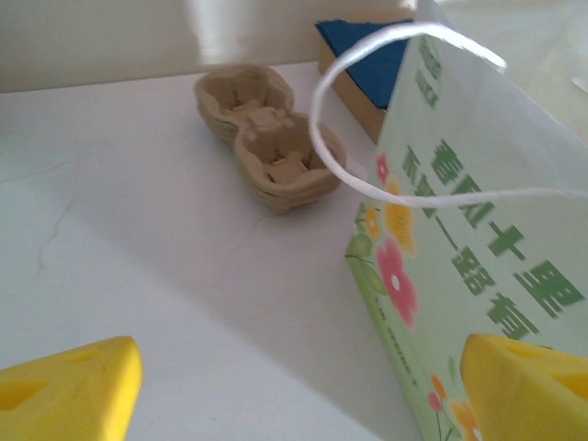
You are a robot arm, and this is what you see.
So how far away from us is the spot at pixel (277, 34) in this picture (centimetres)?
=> 57.6 cm
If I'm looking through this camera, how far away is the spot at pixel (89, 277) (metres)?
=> 0.349 m
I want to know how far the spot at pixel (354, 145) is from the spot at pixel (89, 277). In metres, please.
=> 0.347 m
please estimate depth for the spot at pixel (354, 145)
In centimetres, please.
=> 48.3 cm
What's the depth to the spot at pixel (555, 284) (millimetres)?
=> 130 mm
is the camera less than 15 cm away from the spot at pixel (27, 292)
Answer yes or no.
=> no
